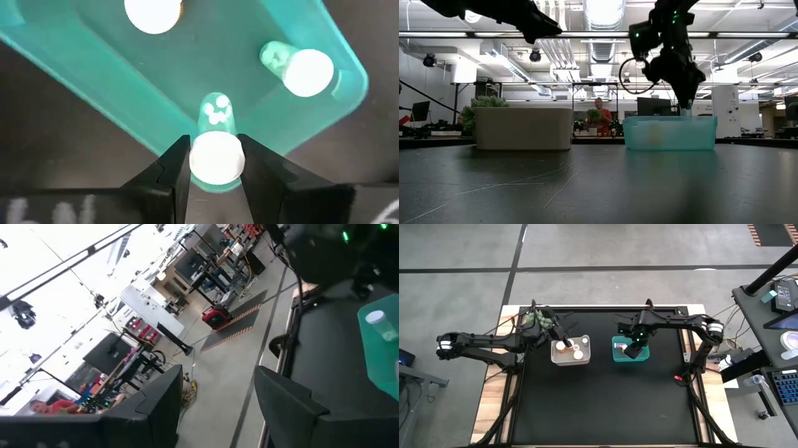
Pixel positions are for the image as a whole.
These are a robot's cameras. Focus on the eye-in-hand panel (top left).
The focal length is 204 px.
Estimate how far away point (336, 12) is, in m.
0.164
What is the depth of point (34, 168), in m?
0.231
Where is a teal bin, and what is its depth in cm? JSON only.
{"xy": [112, 74], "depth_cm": 15.4}
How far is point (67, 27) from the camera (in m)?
0.147
